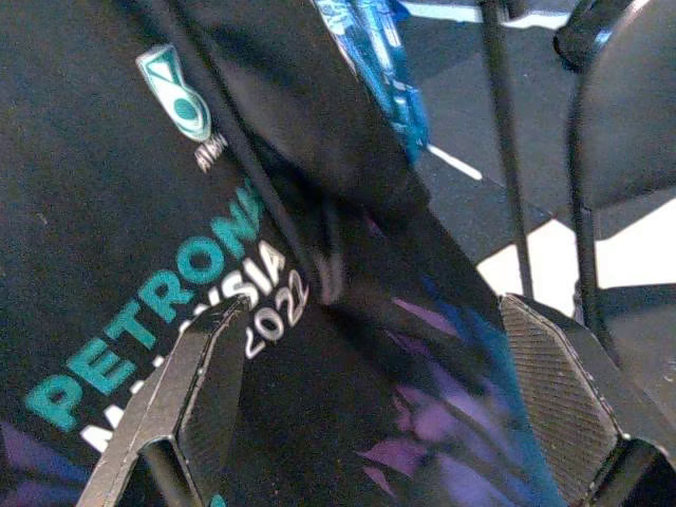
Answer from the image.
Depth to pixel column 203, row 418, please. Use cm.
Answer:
7.8 centimeters.
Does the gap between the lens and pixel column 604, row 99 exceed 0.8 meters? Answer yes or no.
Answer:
No.
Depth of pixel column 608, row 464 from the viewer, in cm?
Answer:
7.0 centimeters.
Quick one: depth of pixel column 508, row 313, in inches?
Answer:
4.4 inches.
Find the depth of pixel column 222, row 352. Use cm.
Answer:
9.0 centimeters.
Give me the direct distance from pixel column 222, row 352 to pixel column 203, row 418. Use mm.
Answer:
15 millimeters.
